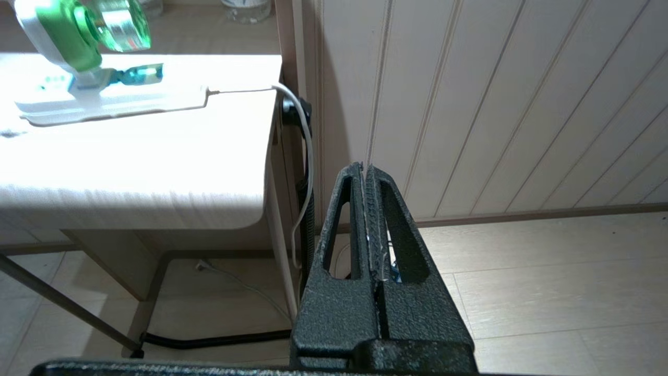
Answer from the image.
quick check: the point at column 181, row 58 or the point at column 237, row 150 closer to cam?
The point at column 237, row 150, it seems.
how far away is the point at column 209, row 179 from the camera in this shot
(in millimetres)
Looks like 310 mm.
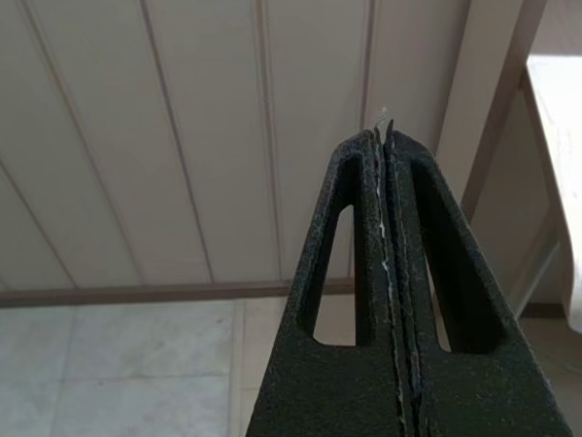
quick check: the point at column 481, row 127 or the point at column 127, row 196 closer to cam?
The point at column 481, row 127, it seems.
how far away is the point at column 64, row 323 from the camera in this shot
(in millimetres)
Looks like 1235 mm.
